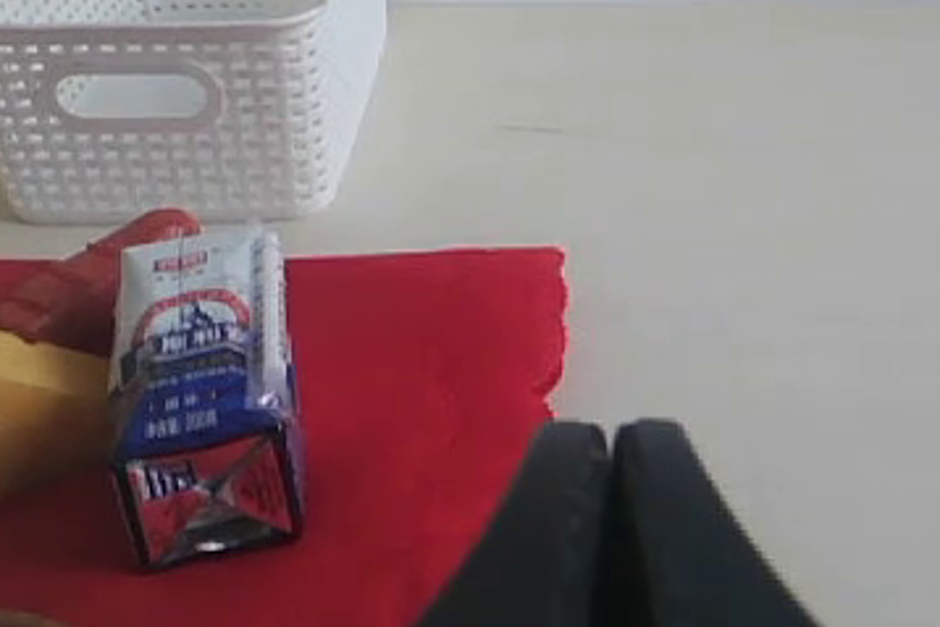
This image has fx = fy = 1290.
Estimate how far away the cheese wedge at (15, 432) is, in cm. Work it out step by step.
True size ≈ 4.6 cm
Edge pixels: (15, 337), (15, 491)
Size in pixels = 491 − 337 = 154 px
Depth = focal length × true size / size in pixels = 1290 × 4.6 / 154 = 38.5 cm
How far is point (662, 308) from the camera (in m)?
0.467
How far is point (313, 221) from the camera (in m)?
0.519
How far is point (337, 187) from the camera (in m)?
0.541
